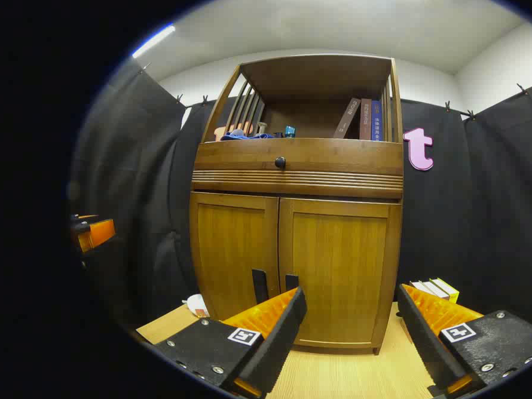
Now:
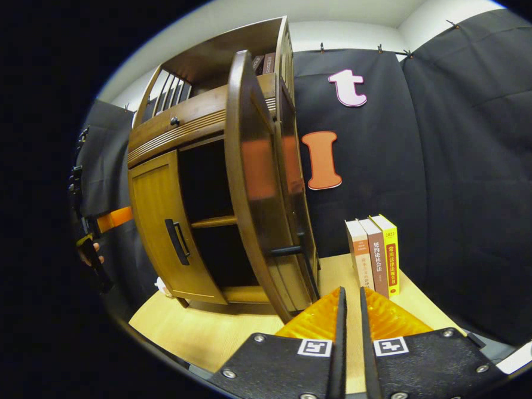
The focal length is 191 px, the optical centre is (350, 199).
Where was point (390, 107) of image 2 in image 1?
[452, 174]
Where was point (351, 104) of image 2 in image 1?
[420, 167]
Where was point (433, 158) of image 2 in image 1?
[480, 226]
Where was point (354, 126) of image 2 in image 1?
[418, 191]
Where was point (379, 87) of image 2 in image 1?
[445, 151]
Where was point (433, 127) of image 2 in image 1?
[485, 198]
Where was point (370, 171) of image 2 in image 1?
[426, 234]
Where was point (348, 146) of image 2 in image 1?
[412, 210]
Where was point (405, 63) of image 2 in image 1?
[467, 125]
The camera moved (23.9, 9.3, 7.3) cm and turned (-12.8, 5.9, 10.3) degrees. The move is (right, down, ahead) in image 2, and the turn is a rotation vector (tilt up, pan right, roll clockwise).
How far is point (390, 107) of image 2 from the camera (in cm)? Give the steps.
Match in image 1: (452, 174)
Lens distortion: too large to triangulate
Depth ~ 101.4 cm
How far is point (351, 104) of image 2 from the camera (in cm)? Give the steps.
Match in image 1: (420, 167)
Lens distortion: too large to triangulate
Depth ~ 96.6 cm
